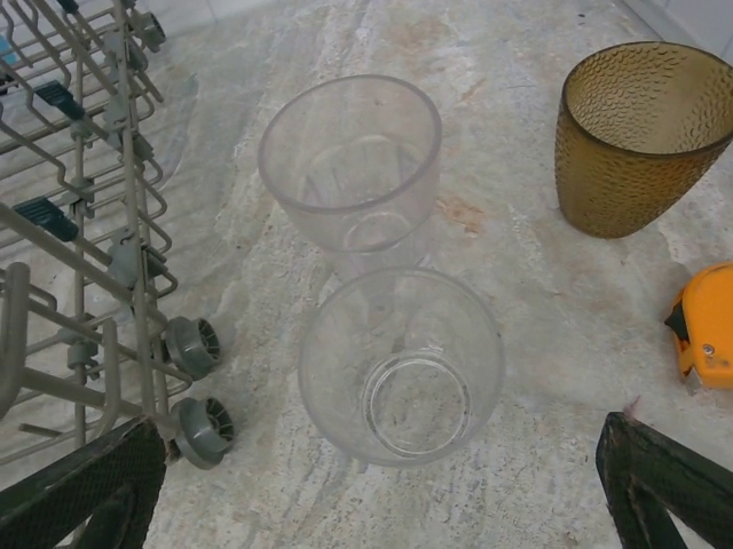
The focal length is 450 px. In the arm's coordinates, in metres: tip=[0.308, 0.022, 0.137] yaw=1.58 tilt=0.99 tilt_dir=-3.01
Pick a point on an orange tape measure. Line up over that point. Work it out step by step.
Orange tape measure: pixel (704, 326)
Where the gripper would land: (430, 489)
Error right in the image ≈ 0.129 m
Error up in the image ≈ 0.063 m
Image right, in the arm's axes = (cos(yaw), sin(yaw)) = (cos(1.58), sin(1.58)) = (-0.009, 1.000)
Image up, in the arm's axes = (-sin(yaw), cos(yaw)) = (-1.000, -0.009)
Move = error right × image right + error up × image up = 0.129 × (-0.009, 1.000) + 0.063 × (-1.000, -0.009) = (-0.064, 0.128) m
New position = tip + move = (0.308, 0.022) + (-0.064, 0.128) = (0.244, 0.150) m
Distance to move = √((-0.064)² + 0.128²) = 0.143 m
Lined up before moving (within 0.02 m)? 0.143 ≥ 0.02, so no
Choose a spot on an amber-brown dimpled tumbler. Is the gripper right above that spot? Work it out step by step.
Amber-brown dimpled tumbler: pixel (641, 138)
Where the gripper would land: (430, 489)
Error right in the image ≈ 0.130 m
Error up in the image ≈ 0.170 m
Image right, in the arm's axes = (cos(yaw), sin(yaw)) = (cos(1.58), sin(1.58)) = (-0.009, 1.000)
Image up, in the arm's axes = (-sin(yaw), cos(yaw)) = (-1.000, -0.009)
Move = error right × image right + error up × image up = 0.130 × (-0.009, 1.000) + 0.170 × (-1.000, -0.009) = (-0.171, 0.128) m
New position = tip + move = (0.308, 0.022) + (-0.171, 0.128) = (0.137, 0.150) m
Distance to move = √((-0.171)² + 0.128²) = 0.214 m
Lined up (within 0.02 m)? 0.214 ≥ 0.02, so no
